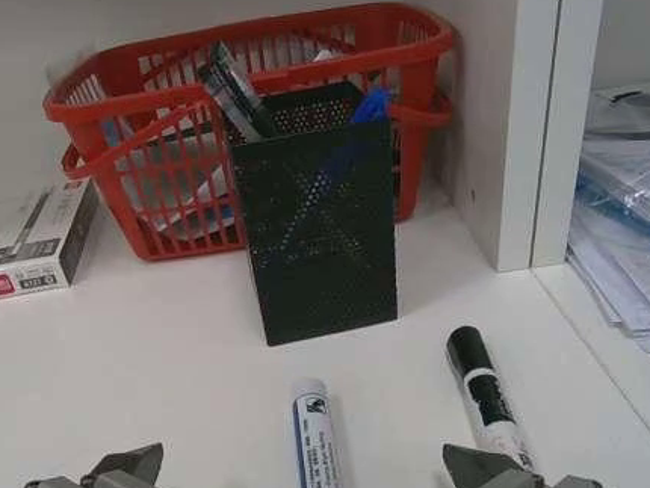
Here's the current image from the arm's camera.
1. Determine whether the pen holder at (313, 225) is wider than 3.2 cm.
Yes.
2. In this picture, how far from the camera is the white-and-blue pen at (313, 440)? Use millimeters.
238 mm.
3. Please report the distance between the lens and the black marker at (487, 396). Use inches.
9.7 in.
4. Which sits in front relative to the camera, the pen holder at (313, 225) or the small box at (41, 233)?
The pen holder.
